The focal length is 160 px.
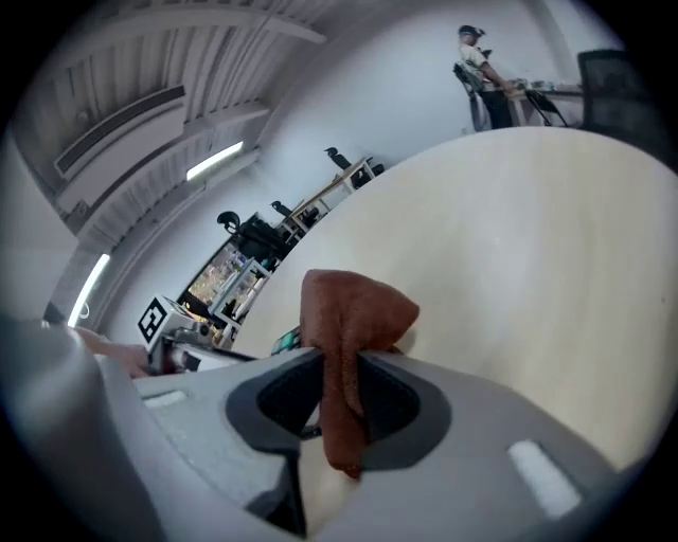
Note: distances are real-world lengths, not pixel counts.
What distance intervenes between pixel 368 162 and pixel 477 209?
320.1 centimetres

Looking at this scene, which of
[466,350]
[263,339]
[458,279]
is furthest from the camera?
[263,339]

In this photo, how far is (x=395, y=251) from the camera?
241mm

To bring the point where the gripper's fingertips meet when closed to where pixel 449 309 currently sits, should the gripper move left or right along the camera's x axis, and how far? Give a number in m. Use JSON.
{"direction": "right", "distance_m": 0.111}

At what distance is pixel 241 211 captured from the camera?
11.679 feet

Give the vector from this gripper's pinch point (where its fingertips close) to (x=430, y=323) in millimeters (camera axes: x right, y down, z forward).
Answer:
(94, -2, 31)

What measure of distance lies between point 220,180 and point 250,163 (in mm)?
978

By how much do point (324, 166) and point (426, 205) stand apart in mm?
3557

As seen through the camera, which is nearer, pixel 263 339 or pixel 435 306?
pixel 435 306

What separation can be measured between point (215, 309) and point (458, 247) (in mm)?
1891

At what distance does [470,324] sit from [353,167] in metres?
2.18

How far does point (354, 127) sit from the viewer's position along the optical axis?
7.410ft

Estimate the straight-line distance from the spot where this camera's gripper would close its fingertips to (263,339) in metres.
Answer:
0.28

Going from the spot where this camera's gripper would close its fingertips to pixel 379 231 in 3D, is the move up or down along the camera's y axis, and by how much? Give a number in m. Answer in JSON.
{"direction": "up", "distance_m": 0.132}

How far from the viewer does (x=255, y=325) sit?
390mm

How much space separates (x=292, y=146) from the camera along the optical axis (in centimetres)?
295.3

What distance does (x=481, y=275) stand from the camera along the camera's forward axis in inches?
5.05

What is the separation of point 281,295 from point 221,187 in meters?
4.54

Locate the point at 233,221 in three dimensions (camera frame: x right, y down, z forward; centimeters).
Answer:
(-78.4, -36.4, 103.2)

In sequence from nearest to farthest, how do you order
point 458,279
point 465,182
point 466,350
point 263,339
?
1. point 466,350
2. point 458,279
3. point 465,182
4. point 263,339

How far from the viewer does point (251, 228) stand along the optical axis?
106.1 centimetres

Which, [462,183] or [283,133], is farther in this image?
[283,133]

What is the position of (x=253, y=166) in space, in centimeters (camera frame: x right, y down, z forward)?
(-242.0, -294.0, 373.0)

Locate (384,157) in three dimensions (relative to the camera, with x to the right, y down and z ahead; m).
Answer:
(0.802, -2.057, 2.486)

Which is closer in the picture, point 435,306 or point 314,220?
point 435,306

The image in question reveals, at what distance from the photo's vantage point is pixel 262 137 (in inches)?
116.74

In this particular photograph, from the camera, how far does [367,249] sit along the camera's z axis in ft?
0.98
